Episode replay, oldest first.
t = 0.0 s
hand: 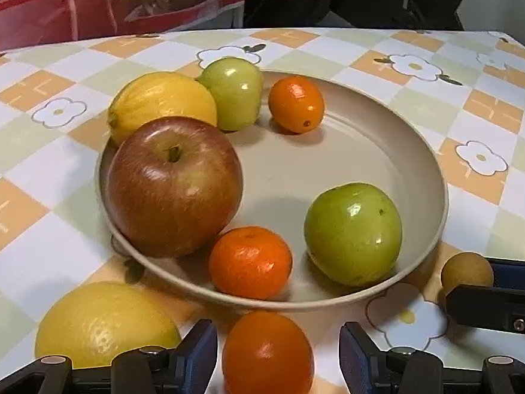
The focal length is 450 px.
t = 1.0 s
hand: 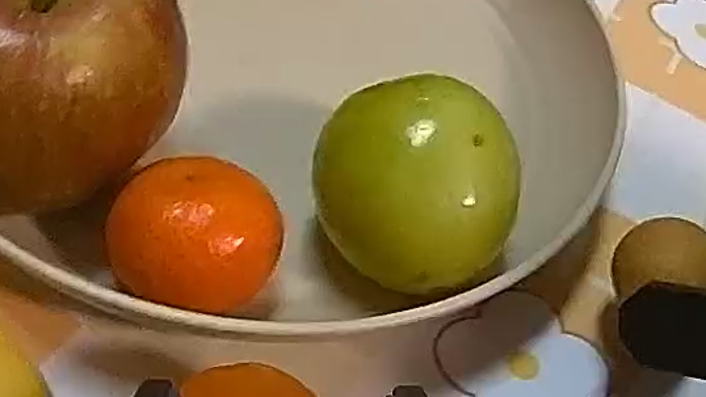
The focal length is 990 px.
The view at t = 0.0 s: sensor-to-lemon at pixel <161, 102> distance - 22 cm
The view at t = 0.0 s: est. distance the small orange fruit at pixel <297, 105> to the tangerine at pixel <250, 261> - 13 cm
